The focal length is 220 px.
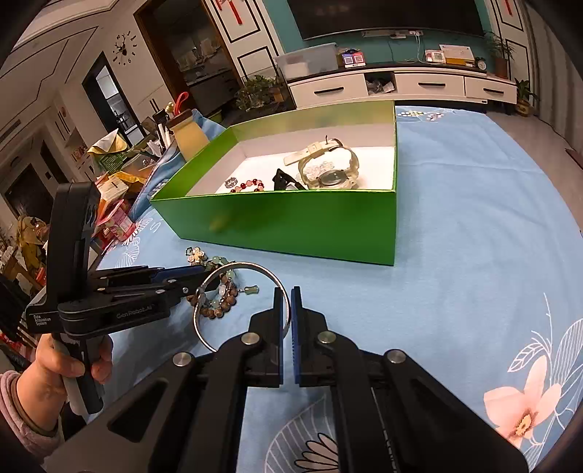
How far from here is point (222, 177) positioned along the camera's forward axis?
14.04 inches

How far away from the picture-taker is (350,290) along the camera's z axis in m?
0.165

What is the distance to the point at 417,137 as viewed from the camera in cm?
28.4

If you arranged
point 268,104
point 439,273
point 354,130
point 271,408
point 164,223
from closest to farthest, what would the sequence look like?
point 271,408 < point 439,273 < point 354,130 < point 164,223 < point 268,104

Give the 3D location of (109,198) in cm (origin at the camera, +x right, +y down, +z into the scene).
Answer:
(-35.8, -7.6, 34.0)

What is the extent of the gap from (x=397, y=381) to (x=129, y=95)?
11.485 feet

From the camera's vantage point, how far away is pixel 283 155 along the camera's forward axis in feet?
1.178

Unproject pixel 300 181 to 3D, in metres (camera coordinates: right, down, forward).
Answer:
(0.015, -0.071, 0.283)

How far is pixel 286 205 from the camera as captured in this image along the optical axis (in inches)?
6.21

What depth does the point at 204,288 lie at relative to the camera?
7.32 inches

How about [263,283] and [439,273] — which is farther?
[263,283]

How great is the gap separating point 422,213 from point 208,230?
0.224 metres

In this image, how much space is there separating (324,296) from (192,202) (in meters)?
0.149

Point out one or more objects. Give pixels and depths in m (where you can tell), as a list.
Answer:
- gold flower brooch (196, 253): 0.238 m
- green box (291, 222): 0.170 m
- yellow jar (187, 140): 0.419 m
- cream watch (328, 167): 0.252 m
- brass bangle (240, 269)
- red bead bracelet (247, 185)

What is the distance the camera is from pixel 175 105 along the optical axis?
38.8cm

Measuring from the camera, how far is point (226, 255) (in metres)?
0.239

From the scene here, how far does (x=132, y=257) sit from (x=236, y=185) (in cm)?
22.1

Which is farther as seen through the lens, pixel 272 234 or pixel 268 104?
pixel 268 104
